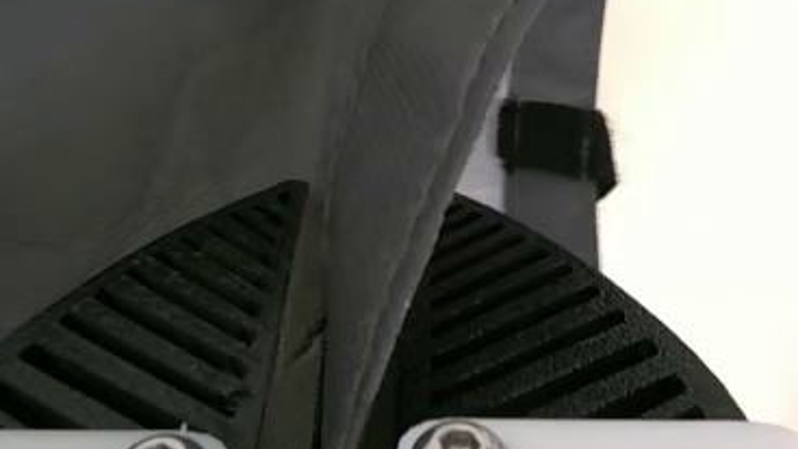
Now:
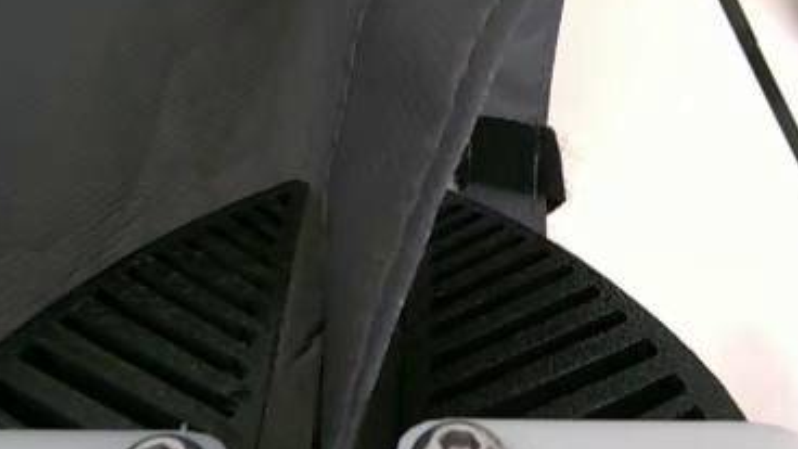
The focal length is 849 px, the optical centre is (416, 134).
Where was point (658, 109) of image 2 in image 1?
[736, 93]
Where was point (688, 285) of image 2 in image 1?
[765, 276]
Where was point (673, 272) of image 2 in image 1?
[748, 262]
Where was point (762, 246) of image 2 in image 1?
out of view
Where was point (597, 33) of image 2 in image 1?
[671, 14]
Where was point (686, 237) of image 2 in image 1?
[764, 226]
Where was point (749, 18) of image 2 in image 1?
out of view
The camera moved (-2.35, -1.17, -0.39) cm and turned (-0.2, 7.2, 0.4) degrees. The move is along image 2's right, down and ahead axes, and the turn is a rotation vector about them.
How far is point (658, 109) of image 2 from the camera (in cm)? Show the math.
Same point in image 1: (736, 93)
Lens distortion: small
With the camera's turn undone = (736, 93) rotated by (0.2, -7.2, -0.4) degrees = (619, 90)
Shift in x = 619 - 658 = -39 px
Pixels from centre = 619 - 416 = 203 px
Depth = (focal length × move right - pixels from centre × move ahead) / shift = (849 × (-2.35) - 203 × (-0.39)) / (-39) = (-1995.15 - (-79.17)) / (-39) = -1915.98 / (-39) = 49.1 cm
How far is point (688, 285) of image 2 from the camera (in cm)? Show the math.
Same point in image 1: (765, 276)
Lens distortion: small
With the camera's turn undone = (765, 276) rotated by (0.2, -7.2, -0.4) degrees = (647, 265)
Shift in x = 647 - 688 = -41 px
Pixels from centre = 647 - 416 = 231 px
Depth = (focal length × move right - pixels from centre × move ahead) / shift = (849 × (-2.35) - 231 × (-0.39)) / (-41) = (-1995.15 - (-90.09)) / (-41) = -1905.06 / (-41) = 46.5 cm
